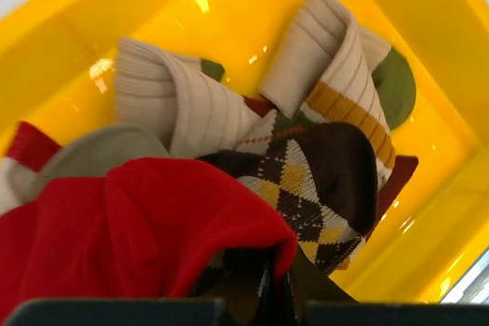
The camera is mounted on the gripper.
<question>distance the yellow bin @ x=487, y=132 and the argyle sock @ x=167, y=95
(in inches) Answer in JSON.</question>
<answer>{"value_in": 8.7}</answer>
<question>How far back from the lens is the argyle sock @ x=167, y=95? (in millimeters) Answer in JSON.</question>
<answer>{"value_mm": 179}</answer>
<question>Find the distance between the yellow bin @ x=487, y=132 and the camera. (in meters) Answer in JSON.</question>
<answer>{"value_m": 0.264}</answer>
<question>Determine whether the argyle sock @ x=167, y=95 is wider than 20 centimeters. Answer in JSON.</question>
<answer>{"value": false}</answer>
